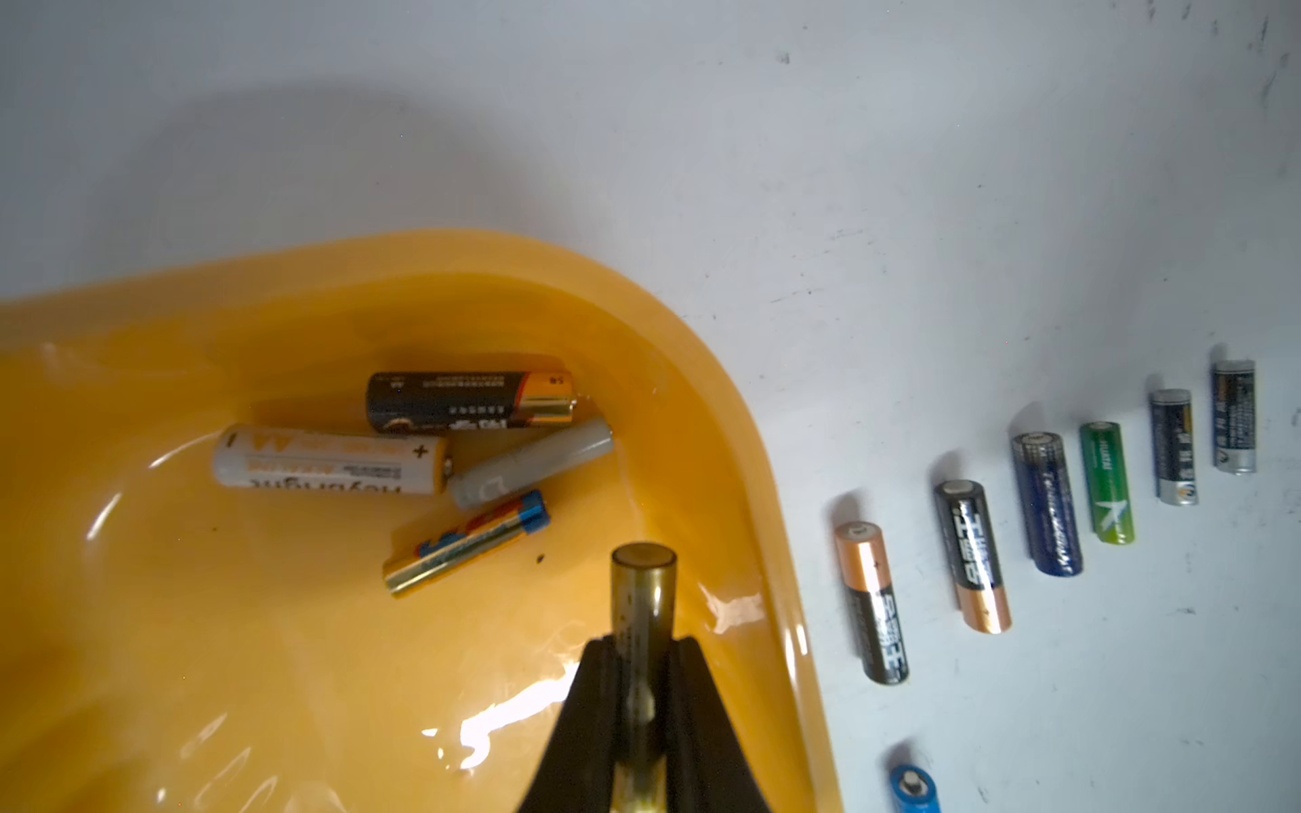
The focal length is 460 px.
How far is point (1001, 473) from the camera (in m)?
0.166
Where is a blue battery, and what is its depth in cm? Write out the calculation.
Pixel: (1037, 447)
Edges: (1035, 432), (1059, 576)
Apparent size = √((1059 − 1035)² + (576 − 432)²) = 146 px
Actual size ≈ 4.9 cm
Depth = focal length × actual size ÷ apparent size = 460 × 4.9 ÷ 146 = 15.4 cm
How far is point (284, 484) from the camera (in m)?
0.108
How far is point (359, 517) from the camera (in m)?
0.122
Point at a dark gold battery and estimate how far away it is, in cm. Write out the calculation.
Pixel: (860, 543)
Edges: (855, 521), (888, 684)
Apparent size = √((888 − 855)² + (684 − 521)²) = 166 px
Actual size ≈ 5.1 cm
Depth = focal length × actual size ÷ apparent size = 460 × 5.1 ÷ 166 = 14.1 cm
